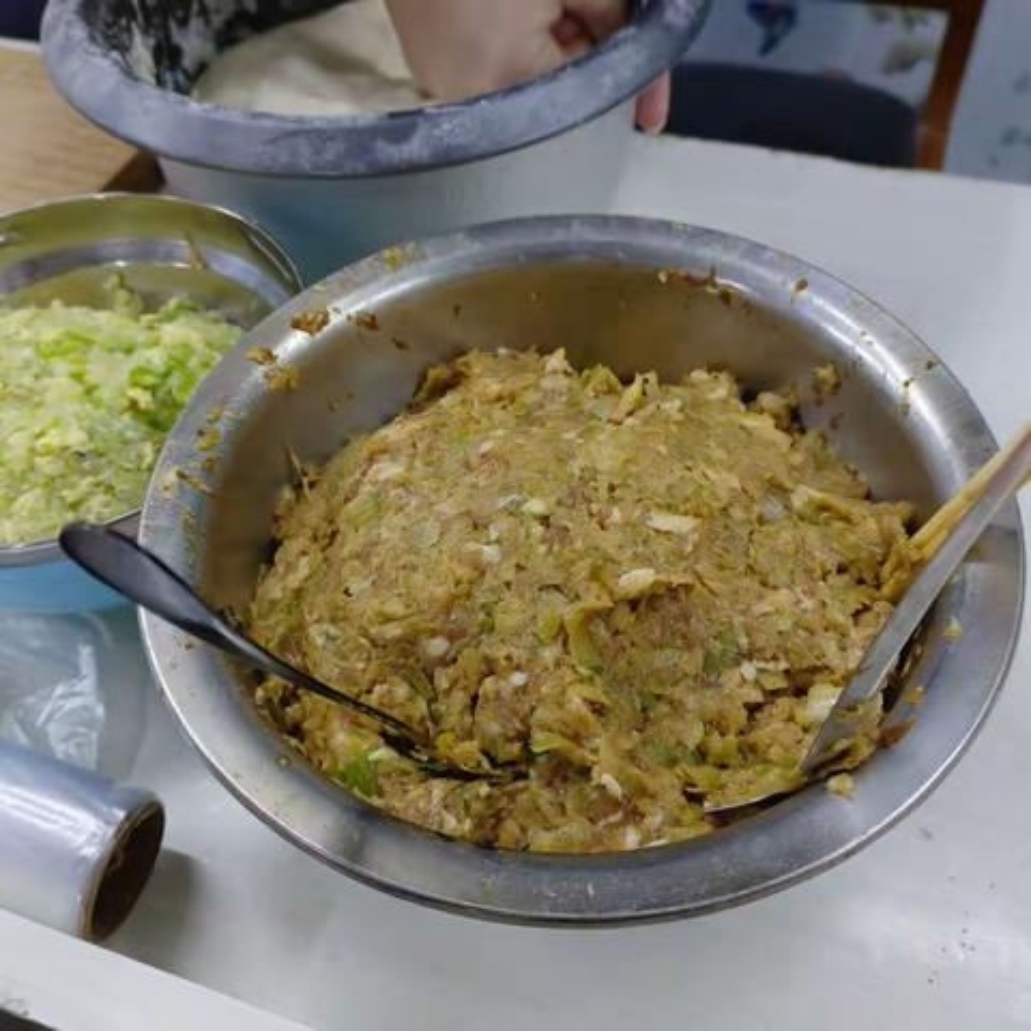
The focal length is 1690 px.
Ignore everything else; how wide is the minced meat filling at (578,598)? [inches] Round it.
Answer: 8 in, roughly.
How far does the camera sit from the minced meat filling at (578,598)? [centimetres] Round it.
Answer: The depth is 54 cm.
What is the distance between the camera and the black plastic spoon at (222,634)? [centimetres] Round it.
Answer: The depth is 48 cm.
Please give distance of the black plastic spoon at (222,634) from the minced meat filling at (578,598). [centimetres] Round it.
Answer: It's about 12 cm.
